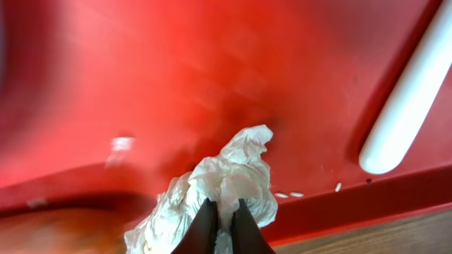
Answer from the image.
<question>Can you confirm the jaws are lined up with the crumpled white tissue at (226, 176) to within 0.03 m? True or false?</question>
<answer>true</answer>
